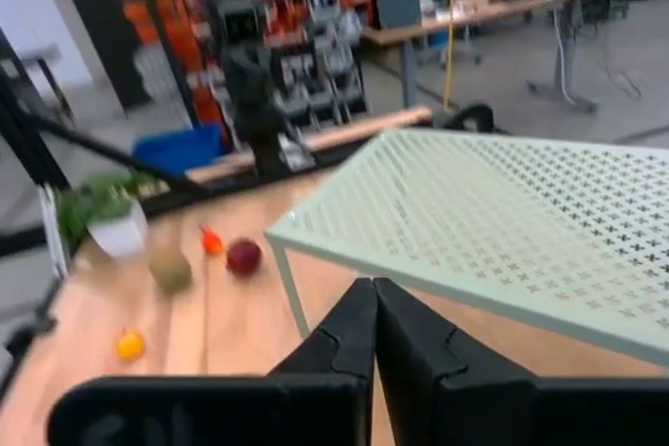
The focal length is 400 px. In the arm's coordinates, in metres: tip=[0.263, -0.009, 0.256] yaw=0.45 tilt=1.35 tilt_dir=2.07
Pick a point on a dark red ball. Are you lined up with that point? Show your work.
Dark red ball: pixel (245, 254)
Where the gripper would land if lowered straight down: below the picture
Offset right in the picture: about -0.173 m
Offset up in the picture: about 0.341 m
Picture right, in the arm's axes = (cos(yaw), sin(yaw)) = (cos(0.45), sin(0.45)) = (0.900, 0.435)
Picture up, in the arm's axes = (-sin(yaw), cos(yaw)) = (-0.435, 0.900)
Move = offset right * picture right + offset up * picture up = -0.173 * (0.900, 0.435) + 0.341 * (-0.435, 0.900) = (-0.304, 0.232) m
Target = tip + move = (0.263, -0.009) + (-0.304, 0.232) = (-0.041, 0.223) m
Length of the move = sqrt((-0.304)^2 + 0.232^2) = 0.382 m
Lined up (within 0.02 m)? 0.382 >= 0.02, so no
